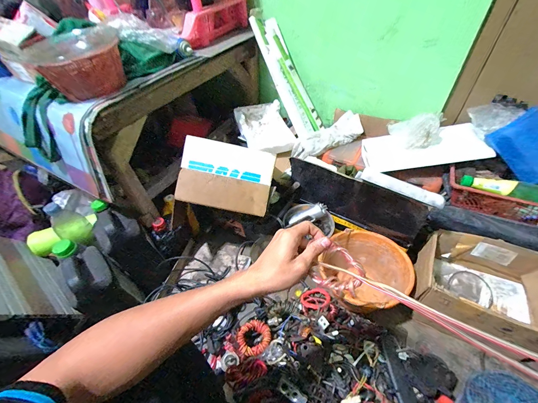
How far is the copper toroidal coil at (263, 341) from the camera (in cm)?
69.0
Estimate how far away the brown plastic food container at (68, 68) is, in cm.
60.3
